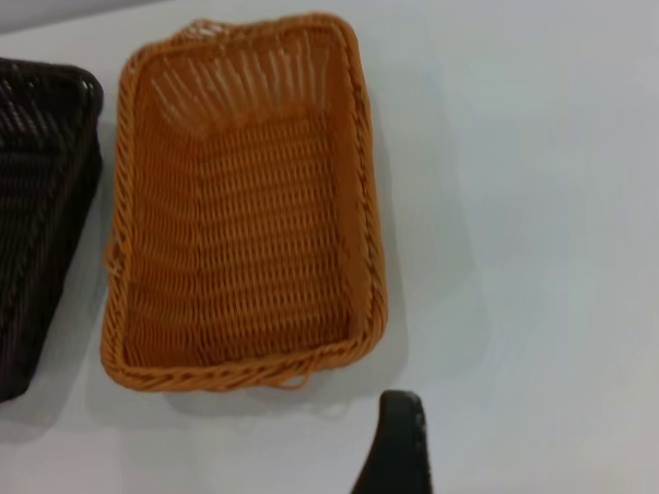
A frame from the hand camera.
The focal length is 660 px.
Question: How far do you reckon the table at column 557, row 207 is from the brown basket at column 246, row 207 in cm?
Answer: 25.7 centimeters

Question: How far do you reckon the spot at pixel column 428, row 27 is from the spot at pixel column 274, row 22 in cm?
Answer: 16.1 centimeters

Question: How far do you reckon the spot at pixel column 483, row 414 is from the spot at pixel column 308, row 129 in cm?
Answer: 28.8 centimeters

